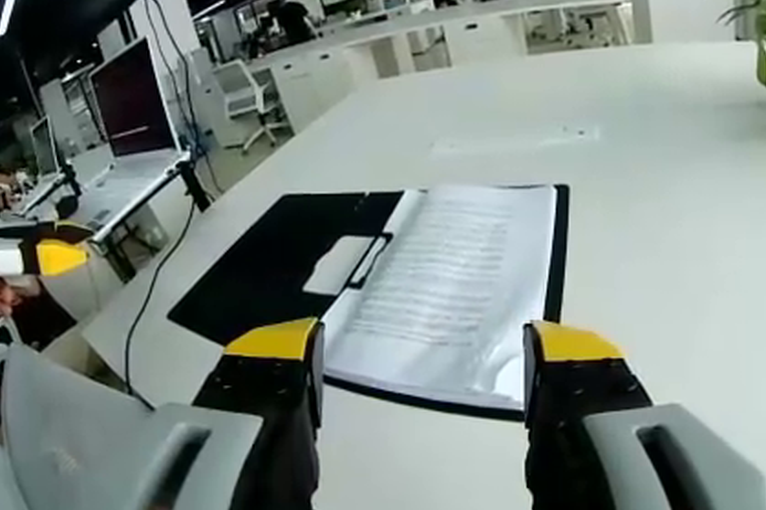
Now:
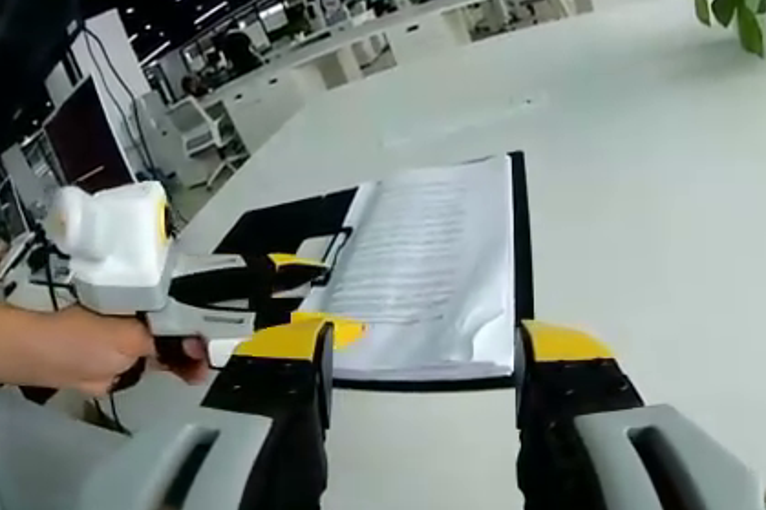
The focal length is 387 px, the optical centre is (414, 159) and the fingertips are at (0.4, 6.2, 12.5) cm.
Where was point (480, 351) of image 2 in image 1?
[502, 384]
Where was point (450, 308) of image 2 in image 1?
[479, 336]
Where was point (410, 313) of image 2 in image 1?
[440, 334]
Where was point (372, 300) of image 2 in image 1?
[403, 314]
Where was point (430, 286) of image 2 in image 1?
[463, 310]
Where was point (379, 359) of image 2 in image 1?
[404, 374]
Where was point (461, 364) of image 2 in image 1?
[482, 393]
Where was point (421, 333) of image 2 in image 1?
[448, 356]
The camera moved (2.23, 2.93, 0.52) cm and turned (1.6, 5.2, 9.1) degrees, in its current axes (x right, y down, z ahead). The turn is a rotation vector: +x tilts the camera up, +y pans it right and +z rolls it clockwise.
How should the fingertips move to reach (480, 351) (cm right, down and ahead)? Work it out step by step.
Same point in image 1: (502, 384)
Lens distortion: too large to triangulate
Depth ~ 24.4 cm
Right of the camera ~ 4.6 cm
Down from the camera ~ 13.4 cm
Offset = (right, down, depth) - fingertips = (4.6, 13.4, 24.4) - (0.4, 6.2, 12.5) = (4.2, 7.2, 11.9) cm
Would closing now pinch that exact spot? no
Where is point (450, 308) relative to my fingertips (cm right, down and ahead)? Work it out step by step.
Same point in image 1: (479, 336)
Lens distortion: too large to triangulate
Depth ~ 29.1 cm
Right of the camera ~ 2.9 cm
Down from the camera ~ 11.8 cm
Offset = (right, down, depth) - fingertips = (2.9, 11.8, 29.1) - (0.4, 6.2, 12.5) = (2.5, 5.6, 16.6) cm
Would closing now pinch that exact spot? no
